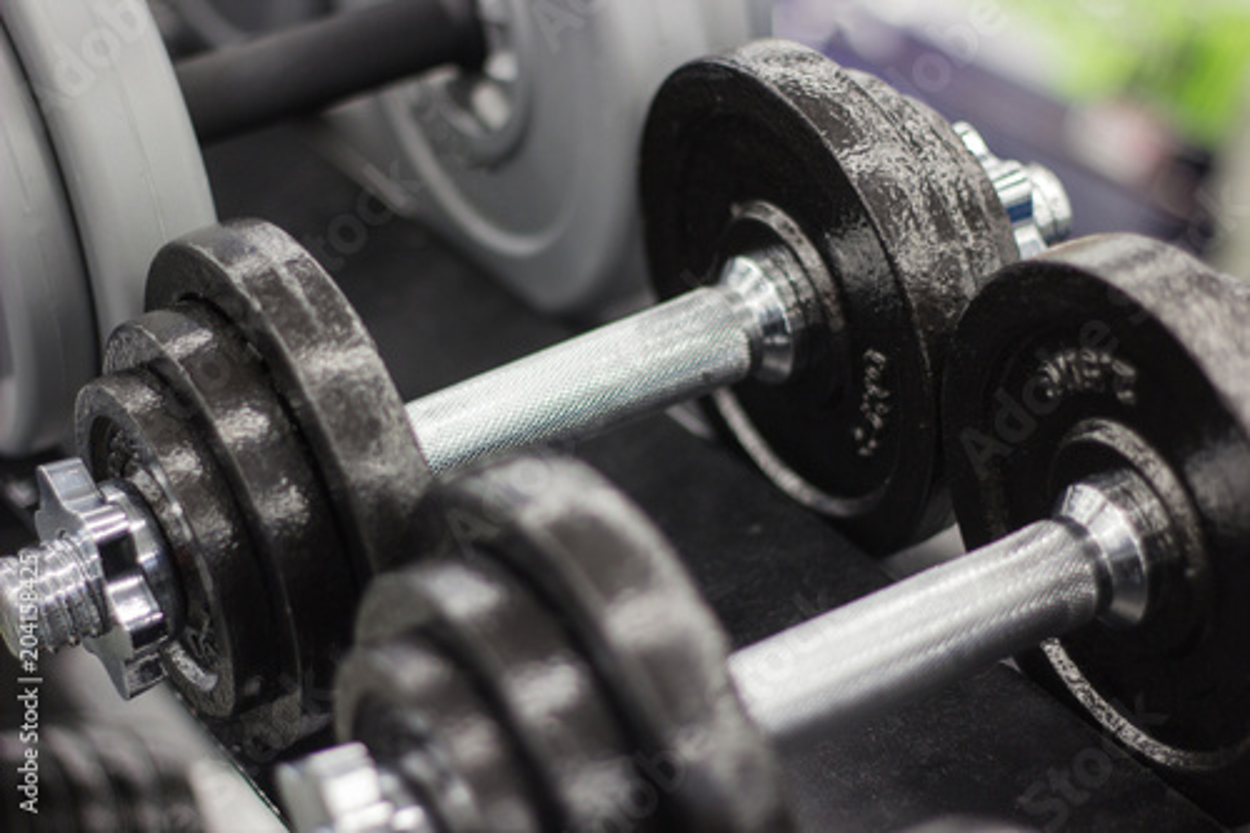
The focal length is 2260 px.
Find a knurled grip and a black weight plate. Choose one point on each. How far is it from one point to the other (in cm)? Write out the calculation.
Knurled grip: pixel (921, 634), depth: about 57.7 cm
Black weight plate: pixel (863, 268), depth: about 66.2 cm
Difference in the image plane: about 9.9 cm
Depth difference = 66.2 - 57.7 = 8.5 cm
Distance = sqrt(difference in the image plane^2 + depth difference^2) = sqrt(9.9^2 + 8.5^2) = 13.0 cm
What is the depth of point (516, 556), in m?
0.51
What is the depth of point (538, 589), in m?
0.51
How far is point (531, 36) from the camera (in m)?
0.81
